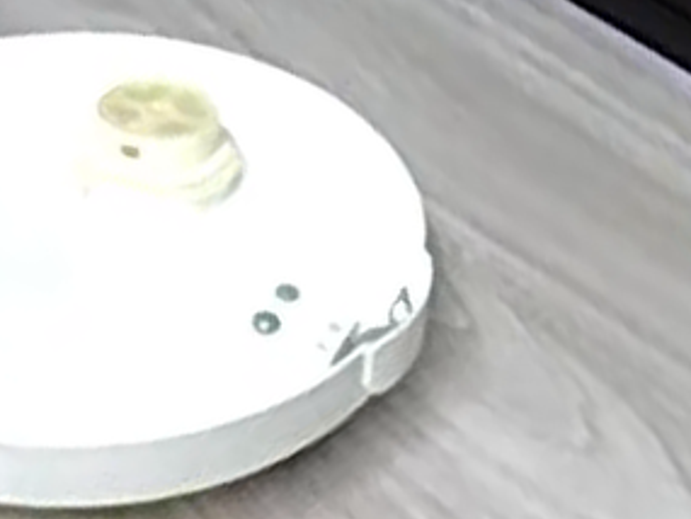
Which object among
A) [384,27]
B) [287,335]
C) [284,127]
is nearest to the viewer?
[287,335]

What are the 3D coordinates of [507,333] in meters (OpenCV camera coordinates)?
(0.051, 0.023, 0.586)

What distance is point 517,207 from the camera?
64.0 cm

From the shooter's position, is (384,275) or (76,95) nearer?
(384,275)

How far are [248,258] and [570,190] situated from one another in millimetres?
147

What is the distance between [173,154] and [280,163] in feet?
0.114

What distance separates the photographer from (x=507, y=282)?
23.77 inches

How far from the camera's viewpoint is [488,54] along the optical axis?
2.287 ft

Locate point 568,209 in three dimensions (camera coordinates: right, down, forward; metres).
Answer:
(0.077, -0.017, 0.640)

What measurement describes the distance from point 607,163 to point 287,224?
149 millimetres

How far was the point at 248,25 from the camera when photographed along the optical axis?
0.709 meters

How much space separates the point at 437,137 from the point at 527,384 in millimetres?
131

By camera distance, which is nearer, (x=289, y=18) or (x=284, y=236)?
(x=284, y=236)

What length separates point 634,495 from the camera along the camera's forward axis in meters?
0.545

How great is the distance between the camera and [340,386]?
1.614ft

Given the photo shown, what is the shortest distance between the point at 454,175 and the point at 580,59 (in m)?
0.088

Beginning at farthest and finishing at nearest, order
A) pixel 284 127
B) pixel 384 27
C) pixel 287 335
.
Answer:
1. pixel 384 27
2. pixel 284 127
3. pixel 287 335

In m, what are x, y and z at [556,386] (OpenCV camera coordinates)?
(0.064, 0.039, 0.570)

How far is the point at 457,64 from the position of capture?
0.695 metres

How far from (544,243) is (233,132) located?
118 mm

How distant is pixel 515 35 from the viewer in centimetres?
70.8

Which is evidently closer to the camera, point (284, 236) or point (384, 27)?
point (284, 236)

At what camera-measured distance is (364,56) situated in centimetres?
70.0
